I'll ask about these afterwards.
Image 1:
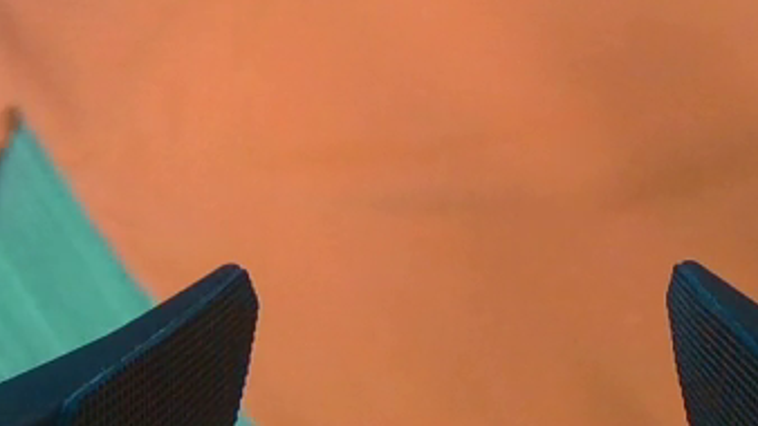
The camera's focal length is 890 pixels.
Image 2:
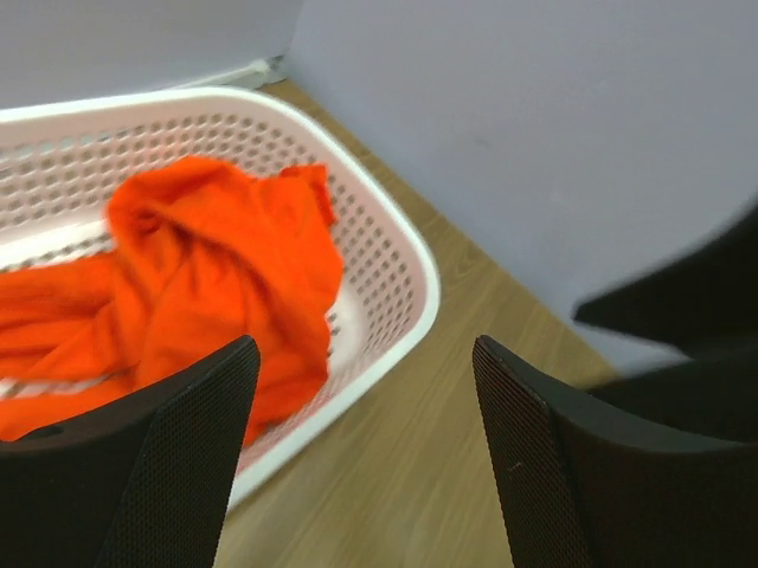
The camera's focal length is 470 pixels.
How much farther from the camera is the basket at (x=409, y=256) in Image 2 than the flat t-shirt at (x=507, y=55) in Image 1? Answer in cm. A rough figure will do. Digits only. 7
